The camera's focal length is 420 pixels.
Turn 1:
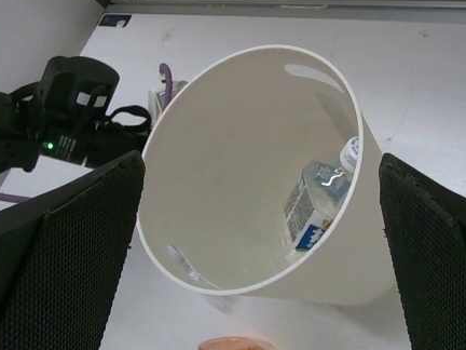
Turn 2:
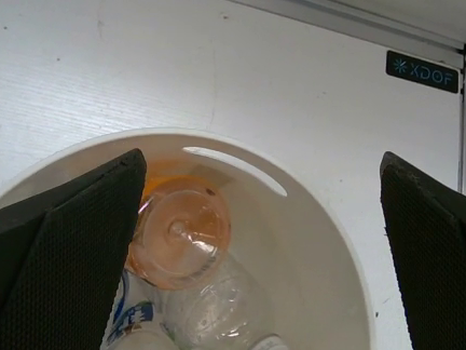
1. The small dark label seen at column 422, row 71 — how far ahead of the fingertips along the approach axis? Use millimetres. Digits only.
309
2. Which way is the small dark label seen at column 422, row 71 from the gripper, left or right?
right
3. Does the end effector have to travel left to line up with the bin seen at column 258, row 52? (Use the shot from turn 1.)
Yes
